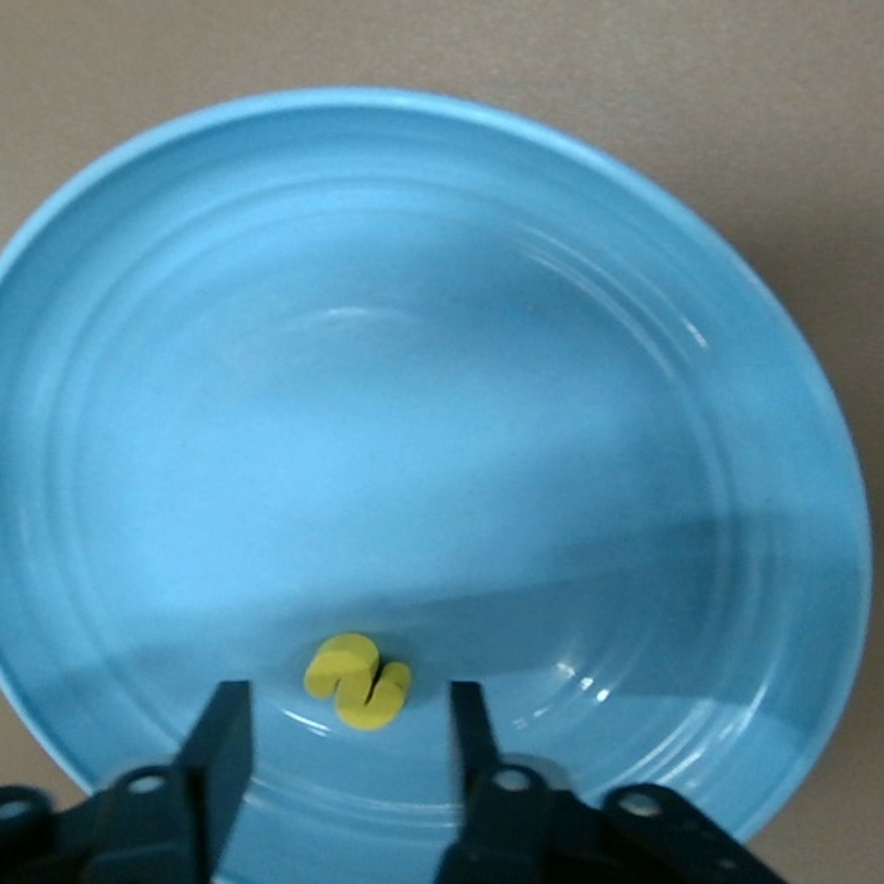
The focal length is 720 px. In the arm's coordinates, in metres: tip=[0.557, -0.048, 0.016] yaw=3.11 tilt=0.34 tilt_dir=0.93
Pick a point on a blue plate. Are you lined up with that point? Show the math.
Blue plate: at (380, 363)
Going straight down, the gripper lands at: (355, 697)
Offset right in the picture ≈ 0.005 m
Offset up in the picture ≈ 0.080 m
Picture right, in the arm's axes = (cos(yaw), sin(yaw)) = (cos(3.11), sin(3.11)) = (-1.000, 0.032)
Picture up, in the arm's axes = (-sin(yaw), cos(yaw)) = (-0.032, -1.000)
Move = offset right · picture right + offset up · picture up = 0.005 · (-1.000, 0.032) + 0.080 · (-0.032, -1.000) = (-0.008, -0.080) m
Goal = tip + move = (0.557, -0.048) + (-0.008, -0.080) = (0.549, -0.128) m
Distance to move = √((-0.008)² + (-0.080)²) = 0.080 m
Lined up (within 0.02 m)? 0.080 ≥ 0.02, so no
